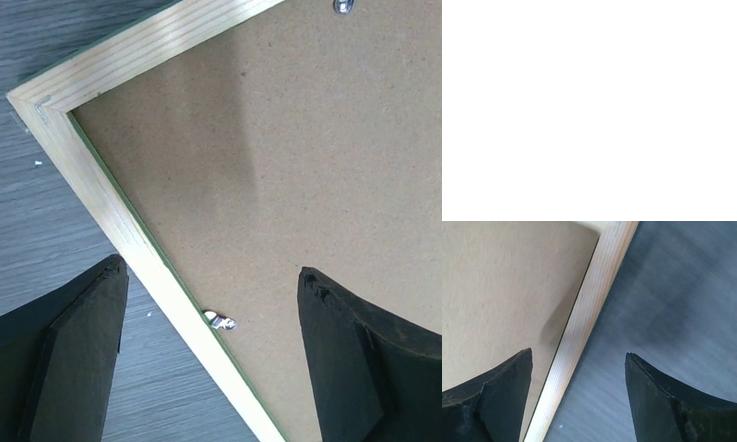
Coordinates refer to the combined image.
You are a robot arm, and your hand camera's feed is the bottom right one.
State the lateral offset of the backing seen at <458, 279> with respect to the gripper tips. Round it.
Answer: Left by 9cm
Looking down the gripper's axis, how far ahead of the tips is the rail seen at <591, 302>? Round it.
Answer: ~3cm
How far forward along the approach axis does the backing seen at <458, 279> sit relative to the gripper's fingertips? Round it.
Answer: ~5cm
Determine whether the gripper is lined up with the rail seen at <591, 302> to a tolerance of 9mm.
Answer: No
